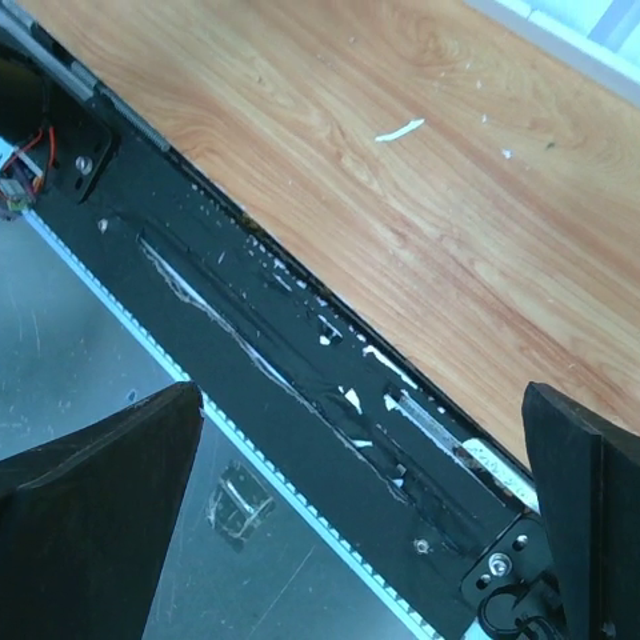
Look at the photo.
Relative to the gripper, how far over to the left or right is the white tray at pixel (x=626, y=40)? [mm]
137 mm right

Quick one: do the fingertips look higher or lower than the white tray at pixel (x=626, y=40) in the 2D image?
lower

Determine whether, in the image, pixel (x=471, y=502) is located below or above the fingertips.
below

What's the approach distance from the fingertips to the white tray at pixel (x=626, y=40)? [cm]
roughly 23.4 cm

